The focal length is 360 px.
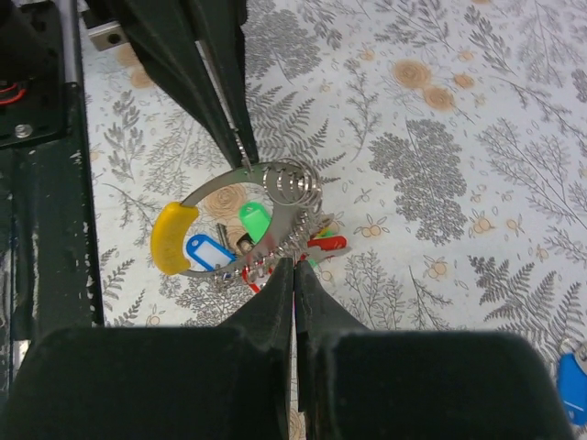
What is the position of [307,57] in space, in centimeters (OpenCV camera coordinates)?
(1.2, -18.1, 38.7)

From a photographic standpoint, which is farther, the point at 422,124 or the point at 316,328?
the point at 422,124

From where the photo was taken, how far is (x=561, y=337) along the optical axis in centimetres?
27.1

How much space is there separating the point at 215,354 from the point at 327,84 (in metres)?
0.375

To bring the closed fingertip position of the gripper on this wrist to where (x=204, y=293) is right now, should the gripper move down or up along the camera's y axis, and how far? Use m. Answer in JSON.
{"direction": "down", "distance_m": 0.037}

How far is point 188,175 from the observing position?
0.329 m

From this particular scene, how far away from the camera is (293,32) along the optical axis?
0.403 m

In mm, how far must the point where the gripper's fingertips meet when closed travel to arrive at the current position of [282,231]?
40

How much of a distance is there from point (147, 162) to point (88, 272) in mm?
111

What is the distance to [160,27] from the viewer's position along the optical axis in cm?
12.8

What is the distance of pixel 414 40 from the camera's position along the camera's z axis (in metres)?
0.397

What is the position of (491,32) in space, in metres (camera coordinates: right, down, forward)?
(0.220, -0.217, 0.402)

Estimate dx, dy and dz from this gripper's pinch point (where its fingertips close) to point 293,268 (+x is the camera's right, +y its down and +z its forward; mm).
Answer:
(0, -2, -13)

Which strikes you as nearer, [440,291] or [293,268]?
[293,268]

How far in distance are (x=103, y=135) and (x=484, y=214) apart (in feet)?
1.193

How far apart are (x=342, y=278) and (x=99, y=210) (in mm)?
220

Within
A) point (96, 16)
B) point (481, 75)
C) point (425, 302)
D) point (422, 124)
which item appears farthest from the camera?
point (481, 75)

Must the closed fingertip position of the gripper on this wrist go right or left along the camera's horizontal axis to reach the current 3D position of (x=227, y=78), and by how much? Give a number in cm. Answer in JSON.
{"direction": "left", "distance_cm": 2.7}

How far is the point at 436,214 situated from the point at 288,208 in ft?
0.608

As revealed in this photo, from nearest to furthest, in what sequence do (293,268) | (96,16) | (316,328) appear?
(316,328), (293,268), (96,16)

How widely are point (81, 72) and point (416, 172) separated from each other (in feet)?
1.193

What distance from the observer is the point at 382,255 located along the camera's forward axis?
0.298 m

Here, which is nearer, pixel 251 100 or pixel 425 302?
pixel 425 302

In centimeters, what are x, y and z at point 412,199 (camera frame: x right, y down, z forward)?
(10.3, -2.2, 31.9)

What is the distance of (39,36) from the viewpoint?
38.8 cm

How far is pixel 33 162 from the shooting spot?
13.14 inches

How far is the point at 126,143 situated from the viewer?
1.127 ft
